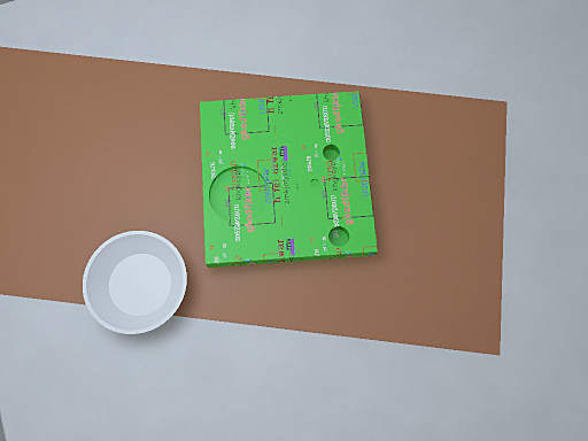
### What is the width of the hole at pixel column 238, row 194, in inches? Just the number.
2.1

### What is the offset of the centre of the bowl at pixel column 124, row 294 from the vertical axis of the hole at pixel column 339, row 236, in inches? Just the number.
7.2

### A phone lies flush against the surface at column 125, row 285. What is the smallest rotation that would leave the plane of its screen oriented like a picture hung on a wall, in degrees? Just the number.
90

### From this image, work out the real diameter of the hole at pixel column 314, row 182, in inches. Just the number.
0.3

